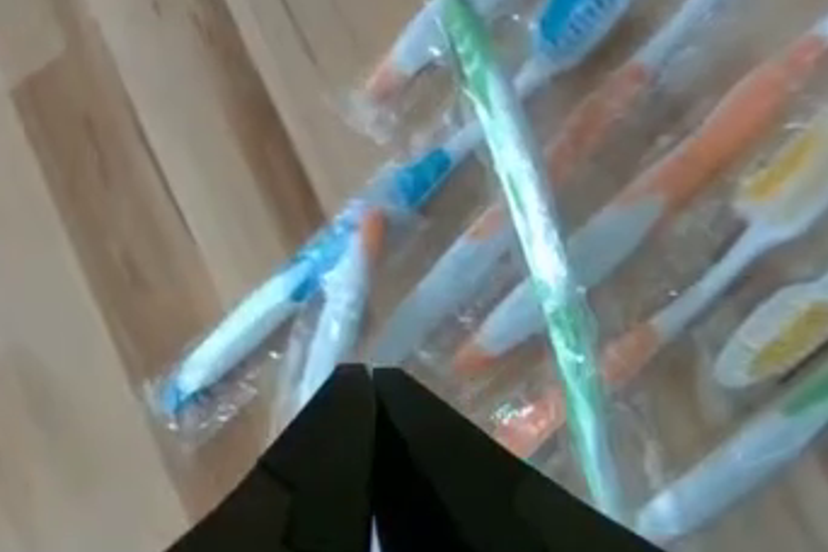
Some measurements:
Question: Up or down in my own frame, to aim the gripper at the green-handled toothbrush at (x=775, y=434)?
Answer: down

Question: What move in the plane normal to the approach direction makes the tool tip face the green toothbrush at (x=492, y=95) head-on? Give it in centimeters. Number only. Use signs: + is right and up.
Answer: (+4.1, +3.0)

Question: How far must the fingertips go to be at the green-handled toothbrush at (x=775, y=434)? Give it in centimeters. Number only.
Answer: 13.3

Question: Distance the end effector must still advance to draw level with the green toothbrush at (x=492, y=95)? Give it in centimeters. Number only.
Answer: 11.7

